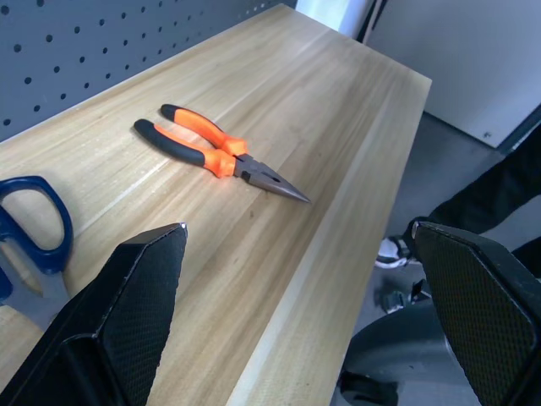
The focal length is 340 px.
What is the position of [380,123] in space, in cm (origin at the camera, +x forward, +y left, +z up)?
(40.4, -13.5, 9.9)

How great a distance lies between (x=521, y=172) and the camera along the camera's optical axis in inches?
34.28

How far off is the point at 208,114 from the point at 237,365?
22.8 cm

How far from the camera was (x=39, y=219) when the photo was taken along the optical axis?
0.214 m

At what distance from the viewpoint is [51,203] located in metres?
0.223

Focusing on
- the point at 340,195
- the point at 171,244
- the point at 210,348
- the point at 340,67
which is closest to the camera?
the point at 171,244

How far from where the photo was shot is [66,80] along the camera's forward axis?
0.267 m

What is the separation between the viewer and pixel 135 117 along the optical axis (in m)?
0.296

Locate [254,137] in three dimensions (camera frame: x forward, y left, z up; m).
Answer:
(0.322, 0.015, 0.064)

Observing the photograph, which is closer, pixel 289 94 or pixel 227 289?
pixel 227 289

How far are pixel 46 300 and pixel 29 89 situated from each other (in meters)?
0.160

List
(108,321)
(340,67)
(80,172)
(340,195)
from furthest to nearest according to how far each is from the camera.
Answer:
(340,67), (340,195), (80,172), (108,321)

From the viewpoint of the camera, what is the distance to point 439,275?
0.090m

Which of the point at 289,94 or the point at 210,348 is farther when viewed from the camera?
the point at 289,94

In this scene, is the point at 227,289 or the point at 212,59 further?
the point at 212,59

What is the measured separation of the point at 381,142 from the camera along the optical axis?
37.8cm

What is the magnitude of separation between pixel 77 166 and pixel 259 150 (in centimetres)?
15.1

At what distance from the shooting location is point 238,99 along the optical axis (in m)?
0.354

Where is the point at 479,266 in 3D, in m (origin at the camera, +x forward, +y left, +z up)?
(0.072, -0.046, -0.014)

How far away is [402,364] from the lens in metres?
0.402

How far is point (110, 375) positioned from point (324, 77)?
1.429 feet

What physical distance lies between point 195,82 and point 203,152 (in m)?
0.121

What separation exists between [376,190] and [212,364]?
0.717ft
